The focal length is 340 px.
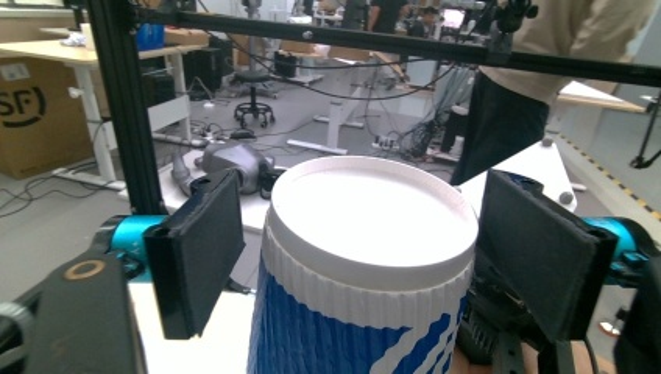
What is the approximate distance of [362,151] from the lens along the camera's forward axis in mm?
2787

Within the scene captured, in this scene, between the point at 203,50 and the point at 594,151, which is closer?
the point at 594,151

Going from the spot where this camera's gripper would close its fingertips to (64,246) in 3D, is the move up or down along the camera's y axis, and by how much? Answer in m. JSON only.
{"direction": "down", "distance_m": 0.257}

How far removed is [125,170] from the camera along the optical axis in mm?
1163

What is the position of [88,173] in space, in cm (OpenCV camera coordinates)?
(-146.4, -7.9, 202.4)

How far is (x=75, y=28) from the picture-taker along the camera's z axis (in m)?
2.387

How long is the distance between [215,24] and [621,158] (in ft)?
11.917

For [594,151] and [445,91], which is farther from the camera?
[594,151]

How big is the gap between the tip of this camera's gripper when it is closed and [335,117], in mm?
2553

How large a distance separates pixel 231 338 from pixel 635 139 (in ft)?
14.303

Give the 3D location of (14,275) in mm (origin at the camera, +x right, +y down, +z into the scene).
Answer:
(-1240, 347, 1319)

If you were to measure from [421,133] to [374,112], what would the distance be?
86.8 centimetres

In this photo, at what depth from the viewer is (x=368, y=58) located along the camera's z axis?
2.262 metres

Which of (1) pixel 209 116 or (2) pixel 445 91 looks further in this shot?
(1) pixel 209 116

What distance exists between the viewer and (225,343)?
46.4cm

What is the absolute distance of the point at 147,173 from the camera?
1174 mm

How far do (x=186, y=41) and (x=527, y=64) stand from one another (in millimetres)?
2040

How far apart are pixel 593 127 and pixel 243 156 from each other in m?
3.902

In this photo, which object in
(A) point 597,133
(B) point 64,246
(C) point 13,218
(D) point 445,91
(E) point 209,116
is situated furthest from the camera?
(A) point 597,133

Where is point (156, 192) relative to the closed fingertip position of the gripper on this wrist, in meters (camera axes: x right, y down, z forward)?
(-0.648, 0.013, 1.122)

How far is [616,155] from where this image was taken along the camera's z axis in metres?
3.095

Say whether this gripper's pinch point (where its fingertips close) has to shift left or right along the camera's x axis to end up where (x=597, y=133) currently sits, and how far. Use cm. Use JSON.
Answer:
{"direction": "right", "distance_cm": 282.6}

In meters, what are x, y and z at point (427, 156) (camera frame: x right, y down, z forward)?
(0.783, -0.244, 2.730)

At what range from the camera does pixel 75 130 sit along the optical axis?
2102 mm

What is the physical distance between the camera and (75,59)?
150.2cm

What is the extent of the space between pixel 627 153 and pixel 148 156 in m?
3.899

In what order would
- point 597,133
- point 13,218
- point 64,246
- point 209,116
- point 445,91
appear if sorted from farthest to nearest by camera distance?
point 597,133
point 209,116
point 445,91
point 13,218
point 64,246
